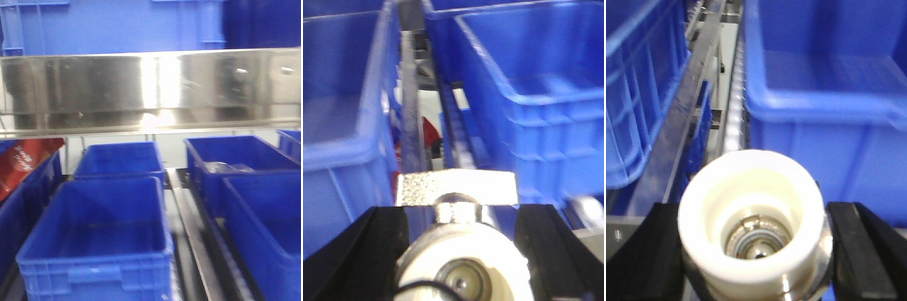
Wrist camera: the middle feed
Looking at the valve near 458,189 and the point at 511,266, what sits nearer the lens is the point at 511,266.
The distance between the lens and the point at 483,191 is 0.121 m.
The estimated depth of the point at 593,249 from the camera is 0.411 m.
Along the camera's viewing axis, the point at 534,237 is 0.092 m out.
Comparing the point at 532,18 with the point at 501,107, the object at greater depth is the point at 532,18.
The distance from the valve near 458,189 to the point at 532,18 is 0.622 m.
Taking depth into account, the point at 534,237 and the point at 511,266 are 0.011 m apart.
